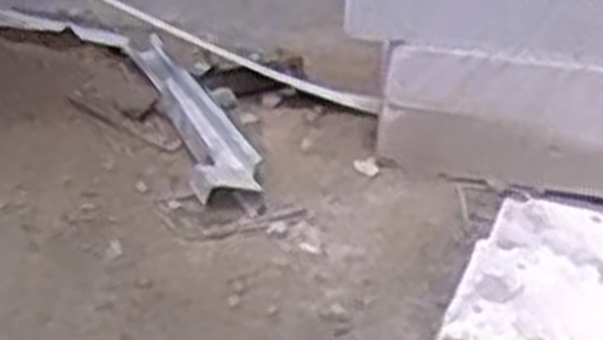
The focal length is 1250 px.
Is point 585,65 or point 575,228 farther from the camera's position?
point 585,65

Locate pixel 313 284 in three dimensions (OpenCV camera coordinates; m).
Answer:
(0.013, 0.133, 1.456)

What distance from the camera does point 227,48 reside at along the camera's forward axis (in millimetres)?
2004

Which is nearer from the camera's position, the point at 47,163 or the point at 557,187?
the point at 47,163

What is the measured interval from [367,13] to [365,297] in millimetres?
446

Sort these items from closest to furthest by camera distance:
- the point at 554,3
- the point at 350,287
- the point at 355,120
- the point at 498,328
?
the point at 498,328, the point at 350,287, the point at 554,3, the point at 355,120

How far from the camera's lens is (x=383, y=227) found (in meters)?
1.61

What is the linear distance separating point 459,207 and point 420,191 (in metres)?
0.06

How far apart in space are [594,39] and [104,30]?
76.9 centimetres

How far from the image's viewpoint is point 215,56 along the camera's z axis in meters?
1.95

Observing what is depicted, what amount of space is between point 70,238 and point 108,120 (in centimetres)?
28.4

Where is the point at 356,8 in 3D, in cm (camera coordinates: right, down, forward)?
(7.6, -22.2, 171.7)

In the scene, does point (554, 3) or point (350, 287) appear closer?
point (350, 287)

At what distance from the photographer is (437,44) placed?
1738 millimetres

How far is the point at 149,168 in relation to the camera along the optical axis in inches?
64.55

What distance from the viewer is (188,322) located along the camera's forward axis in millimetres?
1343

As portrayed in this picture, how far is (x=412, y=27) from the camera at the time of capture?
173.1 centimetres

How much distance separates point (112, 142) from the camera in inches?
65.80

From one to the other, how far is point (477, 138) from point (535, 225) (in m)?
0.31

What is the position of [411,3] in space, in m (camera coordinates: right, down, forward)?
(0.150, -0.228, 1.718)

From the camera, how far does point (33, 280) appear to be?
1.36 meters

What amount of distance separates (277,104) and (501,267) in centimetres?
69.4

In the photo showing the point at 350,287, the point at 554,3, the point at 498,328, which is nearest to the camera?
the point at 498,328
